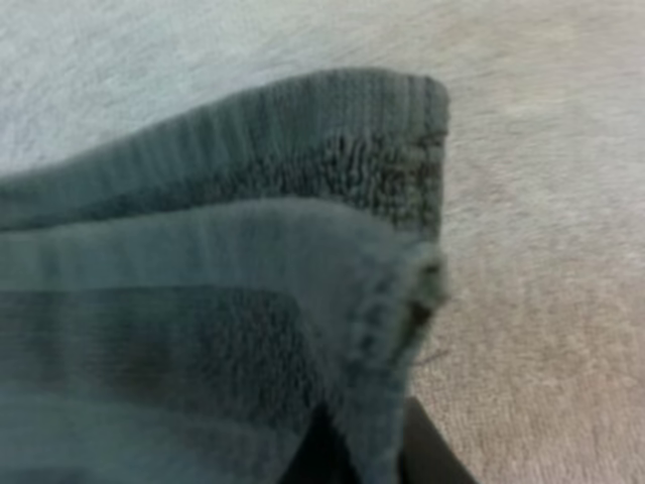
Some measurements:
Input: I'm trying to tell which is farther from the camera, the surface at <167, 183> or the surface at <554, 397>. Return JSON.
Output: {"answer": "surface at <554, 397>"}
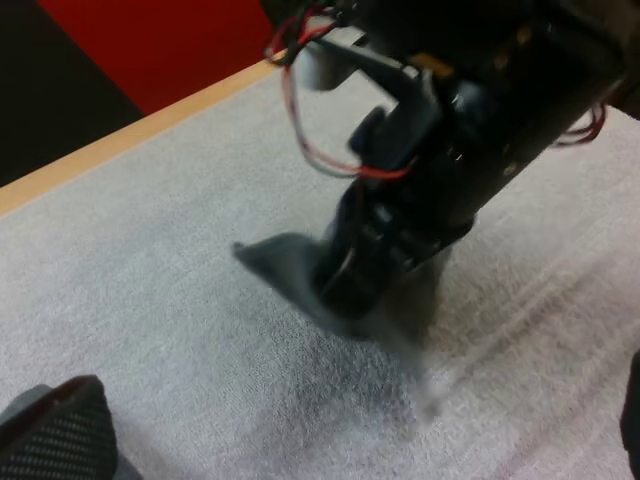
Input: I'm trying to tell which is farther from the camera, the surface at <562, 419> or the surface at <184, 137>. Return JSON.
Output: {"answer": "surface at <184, 137>"}
